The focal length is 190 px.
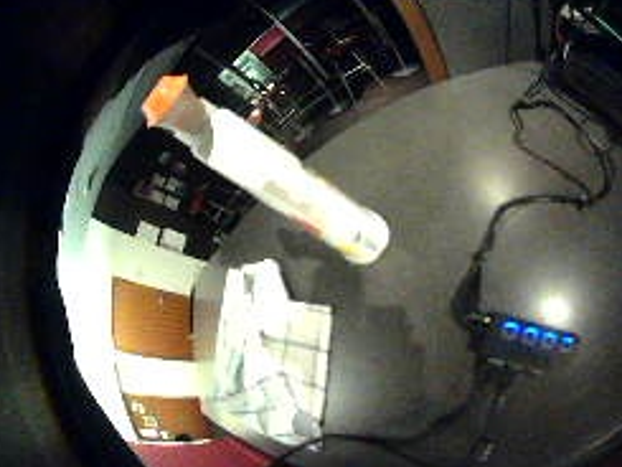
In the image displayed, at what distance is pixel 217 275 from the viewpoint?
677 millimetres

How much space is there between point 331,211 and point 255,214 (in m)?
0.424

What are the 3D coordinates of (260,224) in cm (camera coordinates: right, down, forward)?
(-14.1, -2.6, 53.7)

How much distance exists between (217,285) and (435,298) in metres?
0.679

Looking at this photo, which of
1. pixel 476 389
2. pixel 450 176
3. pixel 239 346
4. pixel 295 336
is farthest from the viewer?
pixel 239 346

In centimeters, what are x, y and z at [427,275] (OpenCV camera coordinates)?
(13.6, 4.8, 19.5)

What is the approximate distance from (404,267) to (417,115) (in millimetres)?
293

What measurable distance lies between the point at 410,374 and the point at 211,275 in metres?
0.757

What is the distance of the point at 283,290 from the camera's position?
1.171 ft

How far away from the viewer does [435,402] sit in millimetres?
128

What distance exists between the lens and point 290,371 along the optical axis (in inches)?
10.94

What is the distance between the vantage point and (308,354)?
0.265 metres

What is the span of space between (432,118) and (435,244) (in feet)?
0.795

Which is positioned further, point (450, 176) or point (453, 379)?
point (450, 176)

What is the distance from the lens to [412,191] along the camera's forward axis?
0.820ft

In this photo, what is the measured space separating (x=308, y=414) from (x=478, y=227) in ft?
1.212

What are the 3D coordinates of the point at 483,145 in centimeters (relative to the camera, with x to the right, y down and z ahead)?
(23.3, -13.7, 18.9)

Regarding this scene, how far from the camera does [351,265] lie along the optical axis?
0.279 m

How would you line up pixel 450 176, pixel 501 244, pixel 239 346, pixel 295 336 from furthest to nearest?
pixel 239 346 > pixel 295 336 > pixel 450 176 > pixel 501 244

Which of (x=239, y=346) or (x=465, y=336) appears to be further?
(x=239, y=346)

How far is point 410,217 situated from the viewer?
0.239 meters

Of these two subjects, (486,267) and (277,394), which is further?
(277,394)

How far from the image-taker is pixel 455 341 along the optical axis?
0.472 ft
